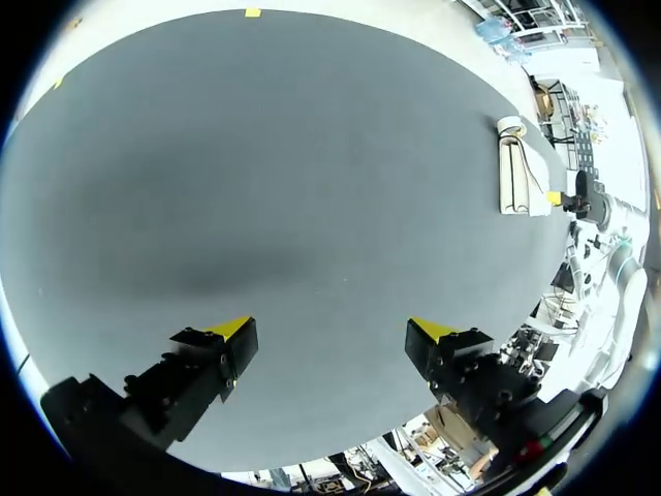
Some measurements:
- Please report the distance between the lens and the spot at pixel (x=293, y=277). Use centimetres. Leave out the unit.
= 18.5
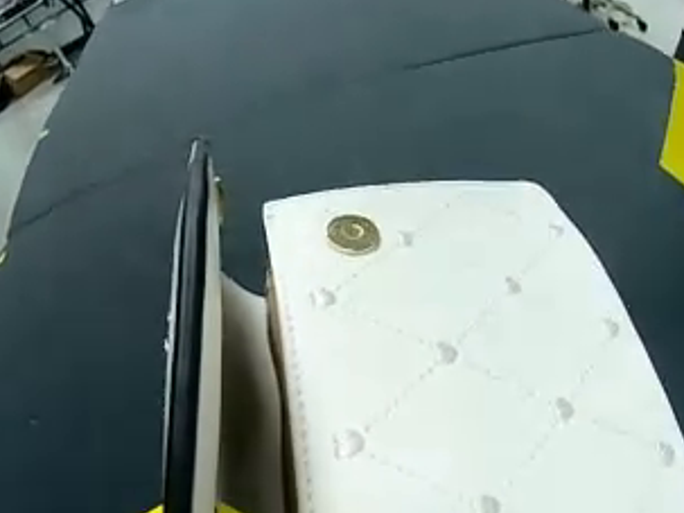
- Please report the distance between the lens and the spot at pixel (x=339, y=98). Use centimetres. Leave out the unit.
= 39.9
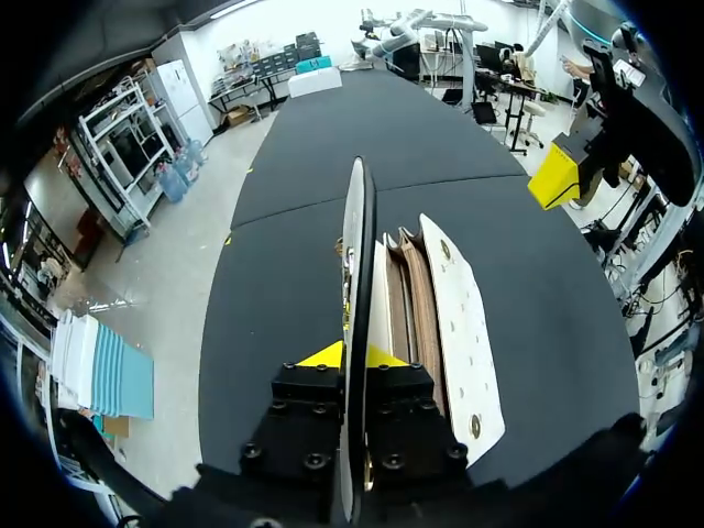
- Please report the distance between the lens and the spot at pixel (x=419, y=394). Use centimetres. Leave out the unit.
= 7.4
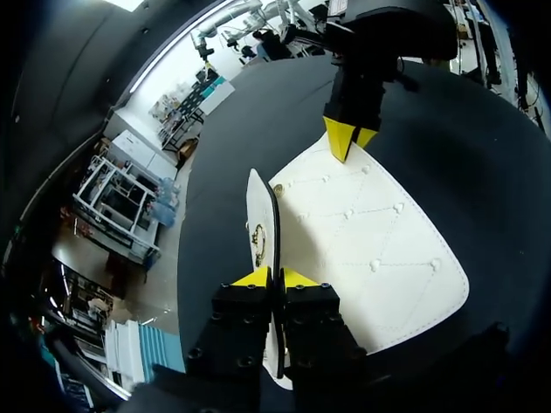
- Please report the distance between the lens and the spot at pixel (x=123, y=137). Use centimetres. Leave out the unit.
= 329.1
